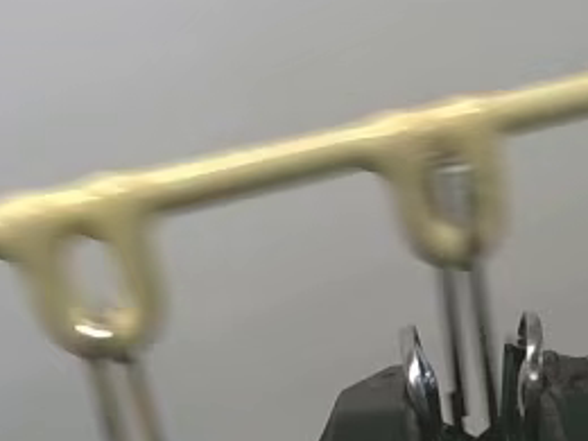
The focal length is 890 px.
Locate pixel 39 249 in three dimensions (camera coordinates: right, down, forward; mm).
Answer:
(-23, 3, 86)

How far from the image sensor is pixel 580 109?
114 mm

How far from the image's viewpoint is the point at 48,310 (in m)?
0.096

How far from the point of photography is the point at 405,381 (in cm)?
9.8

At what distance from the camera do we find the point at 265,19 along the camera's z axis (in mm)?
763

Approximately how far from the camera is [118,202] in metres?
0.095

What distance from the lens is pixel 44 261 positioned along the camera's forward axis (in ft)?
0.282

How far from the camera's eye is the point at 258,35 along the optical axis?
76.6cm

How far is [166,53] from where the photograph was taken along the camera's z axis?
755 millimetres

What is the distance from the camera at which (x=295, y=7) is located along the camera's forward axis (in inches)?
30.10
